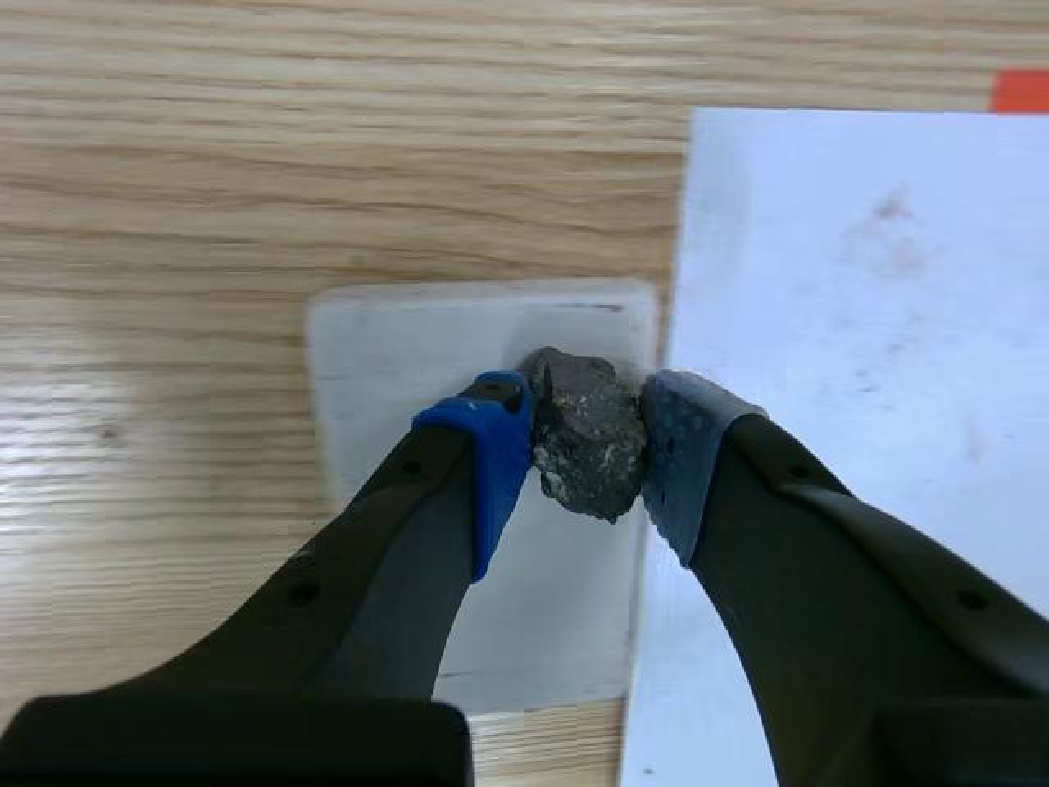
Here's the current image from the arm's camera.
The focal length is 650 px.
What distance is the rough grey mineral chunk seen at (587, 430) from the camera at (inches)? 5.1in.
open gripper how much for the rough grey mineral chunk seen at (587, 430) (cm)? 2.3cm.
